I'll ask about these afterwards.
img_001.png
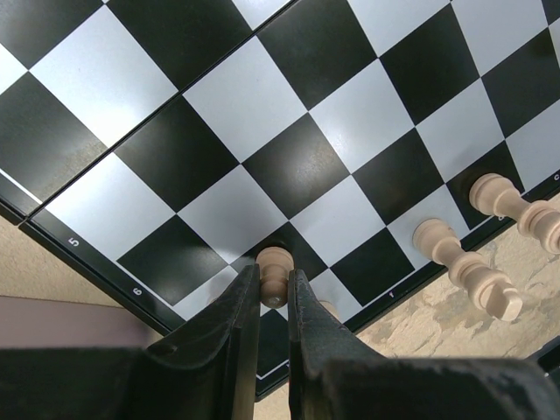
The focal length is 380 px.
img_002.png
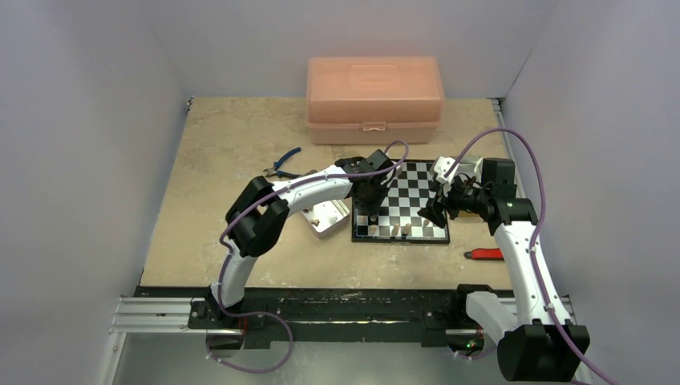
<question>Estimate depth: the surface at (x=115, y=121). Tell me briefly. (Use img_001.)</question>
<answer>Looks like 13.0 cm.</answer>
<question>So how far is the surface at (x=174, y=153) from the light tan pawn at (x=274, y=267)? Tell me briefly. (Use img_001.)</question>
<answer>About 5.7 cm, straight-line.</answer>
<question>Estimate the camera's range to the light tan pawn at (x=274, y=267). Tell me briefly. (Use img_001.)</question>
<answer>It's about 14.8 cm away.</answer>
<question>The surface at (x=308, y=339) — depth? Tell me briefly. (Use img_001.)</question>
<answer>7.7 cm from the camera.</answer>
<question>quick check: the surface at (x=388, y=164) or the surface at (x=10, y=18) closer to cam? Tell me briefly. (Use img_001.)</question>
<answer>That would be the surface at (x=10, y=18).</answer>
